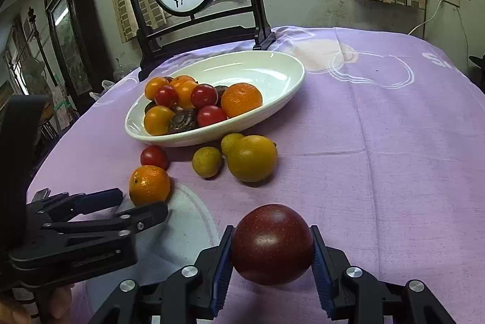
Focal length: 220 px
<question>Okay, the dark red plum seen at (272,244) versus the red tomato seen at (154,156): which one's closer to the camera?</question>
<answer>the dark red plum</answer>
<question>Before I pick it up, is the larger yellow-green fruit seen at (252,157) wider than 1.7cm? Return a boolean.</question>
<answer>true</answer>
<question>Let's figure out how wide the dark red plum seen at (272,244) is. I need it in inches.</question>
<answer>approx. 1.5in</answer>
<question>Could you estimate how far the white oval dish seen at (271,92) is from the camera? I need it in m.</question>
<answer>approx. 0.266m</answer>
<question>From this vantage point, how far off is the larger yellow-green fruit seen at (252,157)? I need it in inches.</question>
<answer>approx. 6.3in</answer>
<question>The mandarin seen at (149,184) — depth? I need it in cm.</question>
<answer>approx. 16.0cm</answer>
